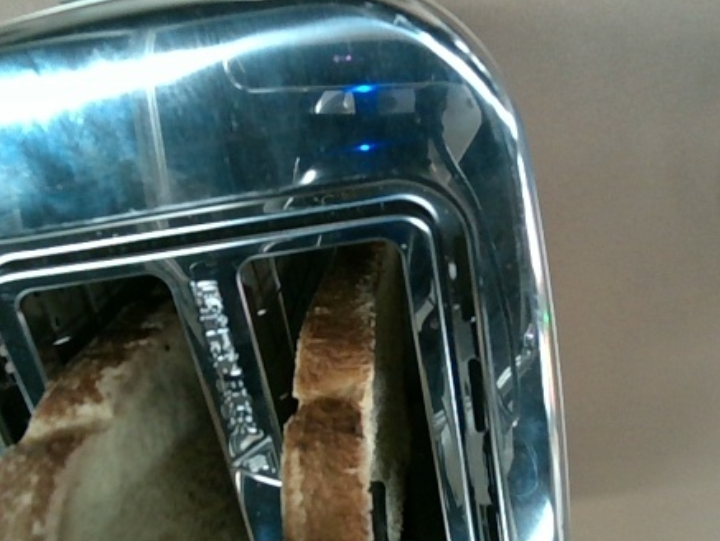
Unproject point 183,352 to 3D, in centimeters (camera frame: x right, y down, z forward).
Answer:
(-4.6, 2.1, 16.9)

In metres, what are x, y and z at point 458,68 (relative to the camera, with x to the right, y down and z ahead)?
(0.019, -0.039, 0.124)

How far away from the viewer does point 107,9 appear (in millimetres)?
129

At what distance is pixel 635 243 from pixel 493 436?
0.21 metres

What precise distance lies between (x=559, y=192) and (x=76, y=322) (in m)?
0.23

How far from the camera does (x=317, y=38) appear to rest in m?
0.12

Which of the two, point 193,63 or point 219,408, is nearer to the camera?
point 193,63

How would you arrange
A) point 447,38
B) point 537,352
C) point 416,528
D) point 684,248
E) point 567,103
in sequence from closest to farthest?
point 447,38, point 537,352, point 416,528, point 567,103, point 684,248

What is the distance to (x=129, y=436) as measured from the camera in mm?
149

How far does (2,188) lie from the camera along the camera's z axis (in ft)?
0.45

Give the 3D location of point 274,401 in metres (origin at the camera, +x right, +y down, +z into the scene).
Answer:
(-0.020, 0.031, 0.153)

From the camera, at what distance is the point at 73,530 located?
0.425 feet

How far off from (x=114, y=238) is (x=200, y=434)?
0.06 m

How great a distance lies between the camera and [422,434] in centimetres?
16.5

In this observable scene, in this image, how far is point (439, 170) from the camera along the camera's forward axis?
131mm

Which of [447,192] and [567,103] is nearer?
[447,192]

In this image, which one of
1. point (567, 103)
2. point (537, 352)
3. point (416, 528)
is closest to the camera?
point (537, 352)

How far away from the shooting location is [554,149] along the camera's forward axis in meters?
0.31

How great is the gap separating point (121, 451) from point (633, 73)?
0.886 ft

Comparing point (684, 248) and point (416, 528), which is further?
point (684, 248)

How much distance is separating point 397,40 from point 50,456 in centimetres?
11.0

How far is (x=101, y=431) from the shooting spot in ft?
0.47

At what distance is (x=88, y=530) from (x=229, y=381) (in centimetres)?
4.2
